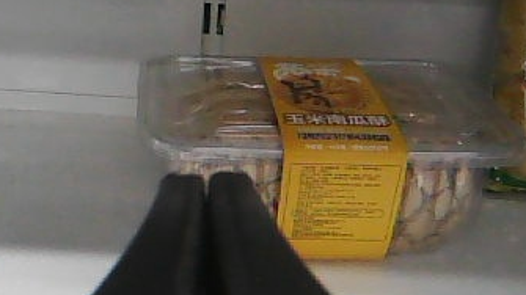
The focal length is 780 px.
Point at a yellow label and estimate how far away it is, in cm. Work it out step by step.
Location: (332, 157)
Opposite edges: (283, 162), (407, 149)
Span in pixels = sqrt((407 - 283)^2 + (162 - 149)^2) = 125 px
Real span: about 7.1 cm
Distance from the camera = focal length * real span / span in pixels = 780 * 7.1 / 125 = 44.3 cm
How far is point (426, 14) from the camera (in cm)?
64.0
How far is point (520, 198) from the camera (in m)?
0.579
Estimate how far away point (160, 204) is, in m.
0.104
